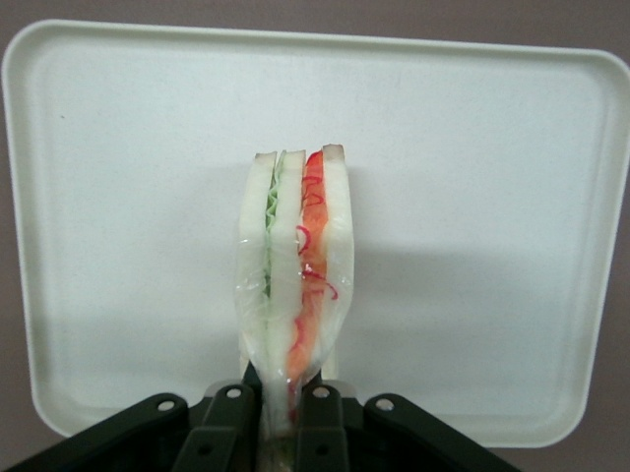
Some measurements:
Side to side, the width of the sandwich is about 40 millimetres.
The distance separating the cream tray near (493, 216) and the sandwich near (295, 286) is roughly 177 millimetres.
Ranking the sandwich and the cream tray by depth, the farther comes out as the cream tray.
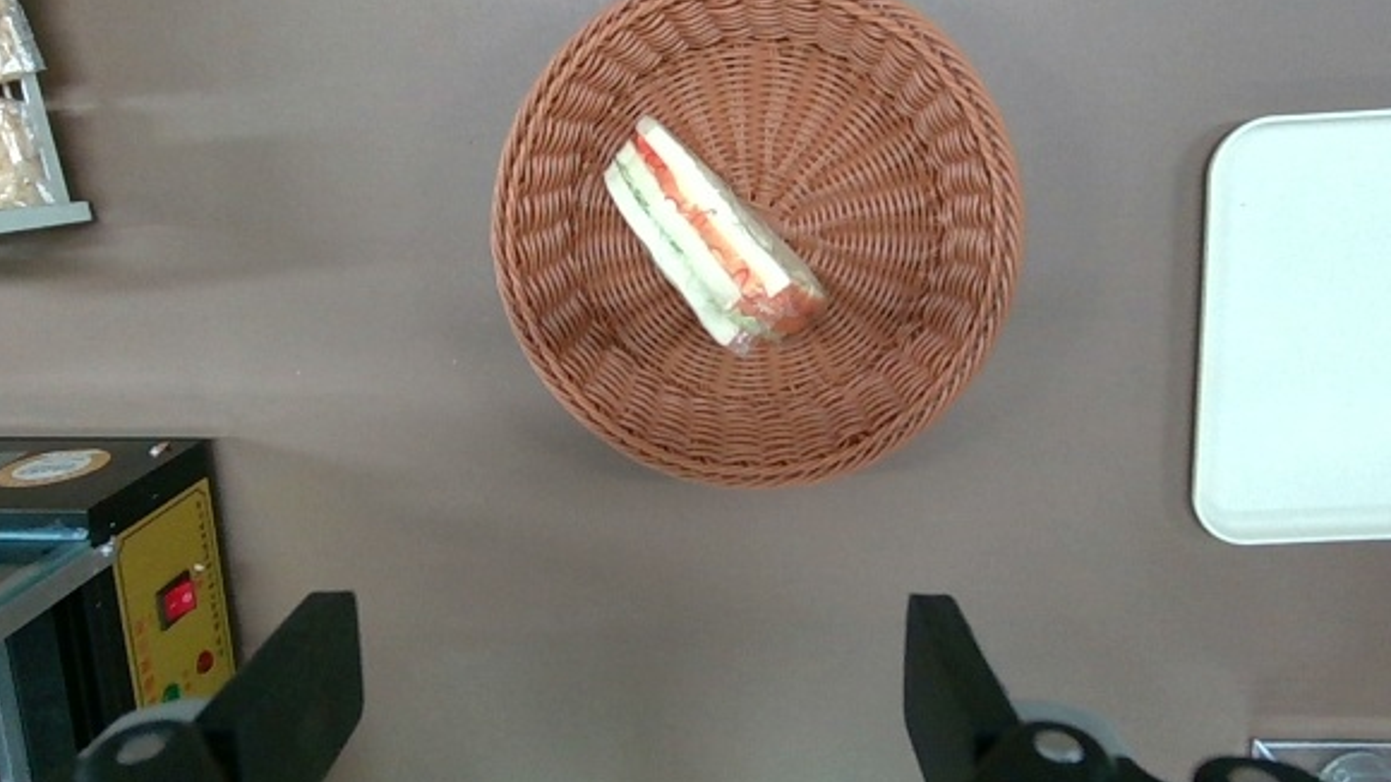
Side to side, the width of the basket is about 292 millimetres.
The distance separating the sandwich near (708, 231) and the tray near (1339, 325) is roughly 396 millimetres.
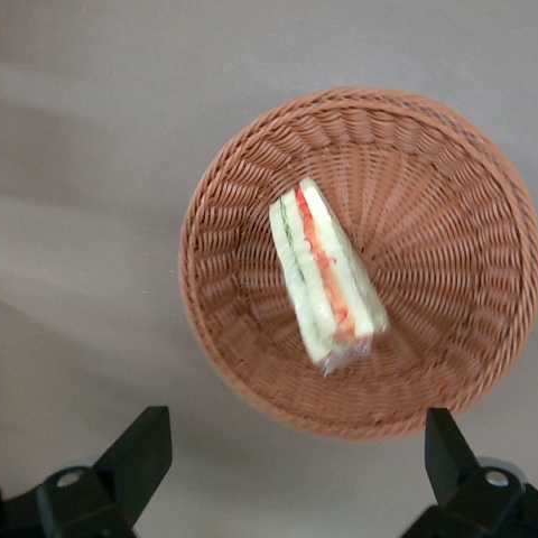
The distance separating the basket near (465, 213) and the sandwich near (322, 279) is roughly 150 millimetres.
